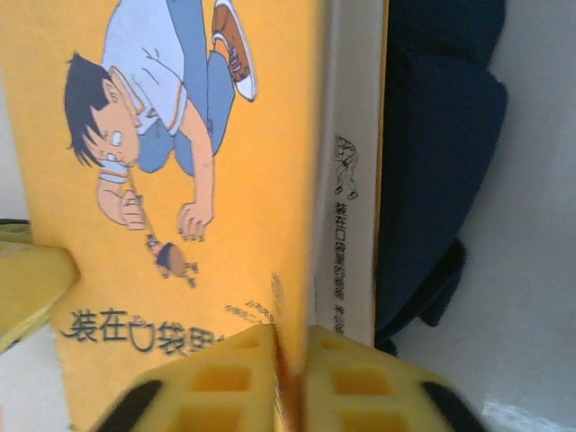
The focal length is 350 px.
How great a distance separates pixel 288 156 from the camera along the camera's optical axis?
0.256 feet

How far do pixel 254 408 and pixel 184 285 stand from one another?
0.068 meters

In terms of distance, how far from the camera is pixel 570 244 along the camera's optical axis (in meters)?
0.096

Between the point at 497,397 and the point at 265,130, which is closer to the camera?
the point at 265,130

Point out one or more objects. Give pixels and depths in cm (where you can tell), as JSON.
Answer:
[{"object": "yellow book", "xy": [208, 180], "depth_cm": 9.9}, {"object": "student bag", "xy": [441, 162]}]

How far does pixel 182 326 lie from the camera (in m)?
0.123

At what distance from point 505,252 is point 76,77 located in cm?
14.9

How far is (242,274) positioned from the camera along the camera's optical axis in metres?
0.098

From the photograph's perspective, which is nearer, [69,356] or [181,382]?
[181,382]

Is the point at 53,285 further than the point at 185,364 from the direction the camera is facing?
Yes

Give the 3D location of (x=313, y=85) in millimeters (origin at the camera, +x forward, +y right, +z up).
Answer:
(72, 6, 27)

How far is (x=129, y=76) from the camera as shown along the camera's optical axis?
0.350 feet

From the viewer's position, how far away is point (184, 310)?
121 mm

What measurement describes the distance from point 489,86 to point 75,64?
5.07 inches

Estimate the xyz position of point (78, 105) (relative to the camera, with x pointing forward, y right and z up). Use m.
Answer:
(0.120, -0.071, 0.038)

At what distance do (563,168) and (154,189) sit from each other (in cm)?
12.0

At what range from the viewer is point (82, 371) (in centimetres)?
15.3

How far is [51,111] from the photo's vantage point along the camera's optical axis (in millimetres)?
126
